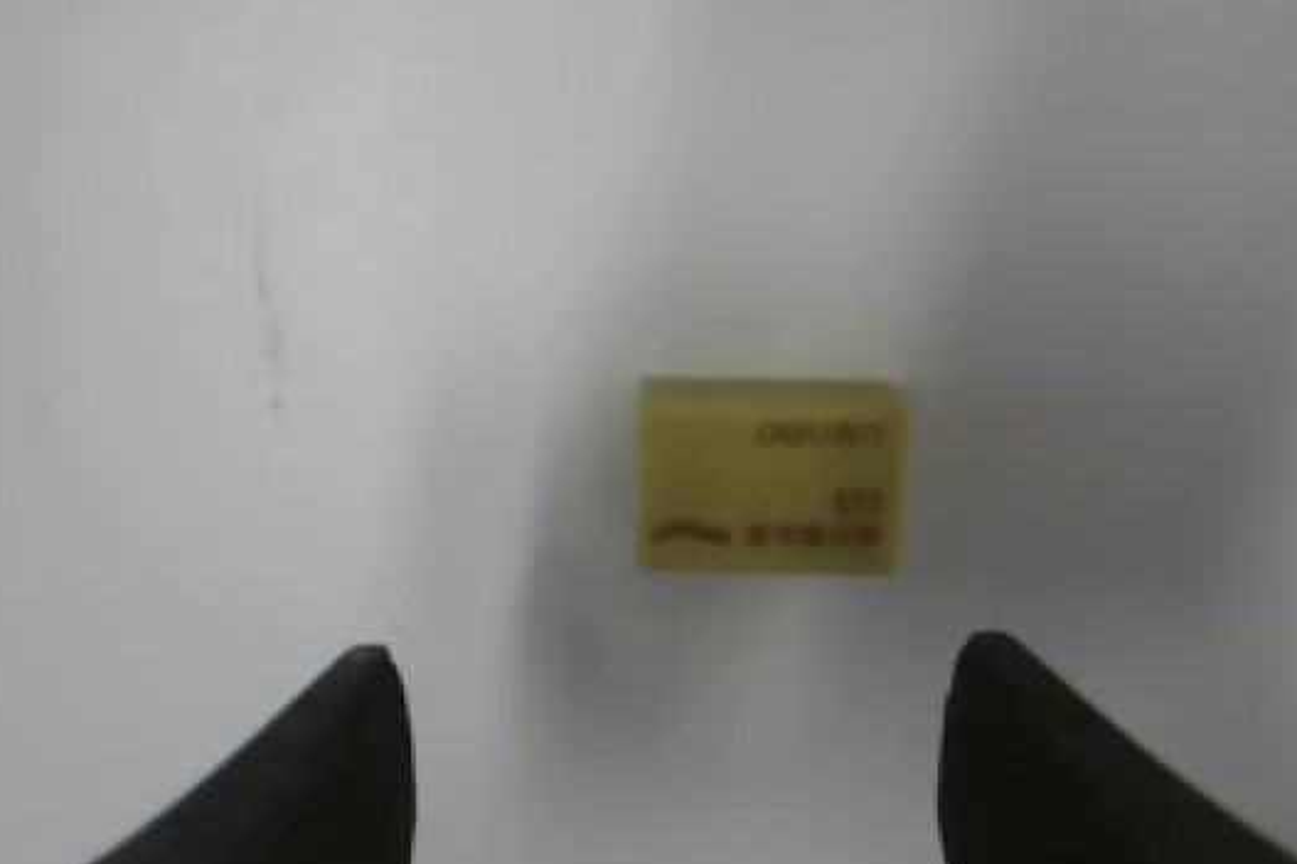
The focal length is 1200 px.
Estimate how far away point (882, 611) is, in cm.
15.3
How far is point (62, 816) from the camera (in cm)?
16.1
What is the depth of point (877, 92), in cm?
13.2
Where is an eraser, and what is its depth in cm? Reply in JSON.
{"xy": [771, 476], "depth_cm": 13.5}
